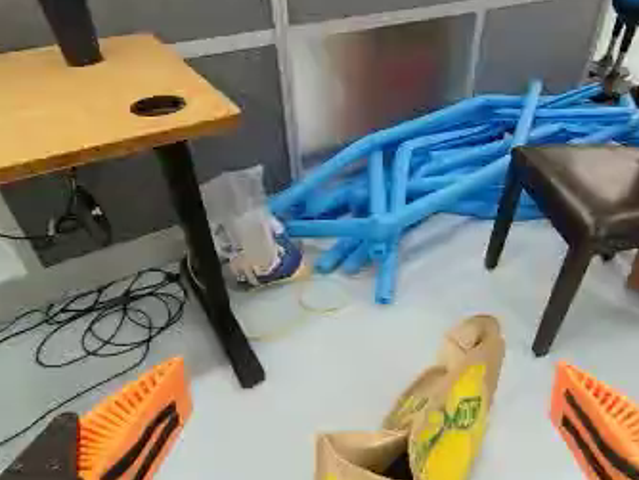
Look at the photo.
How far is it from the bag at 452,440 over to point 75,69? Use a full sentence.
The direct distance between the bag at 452,440 and point 75,69 works out to 3.5 ft.

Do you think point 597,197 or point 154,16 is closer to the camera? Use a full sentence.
For point 597,197 versus point 154,16, closer to the camera is point 597,197.

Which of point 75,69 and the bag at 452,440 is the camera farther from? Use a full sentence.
Between point 75,69 and the bag at 452,440, the greater distance from the camera belongs to point 75,69.

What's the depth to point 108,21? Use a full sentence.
In this image, the depth of point 108,21 is roughly 4.1 ft.

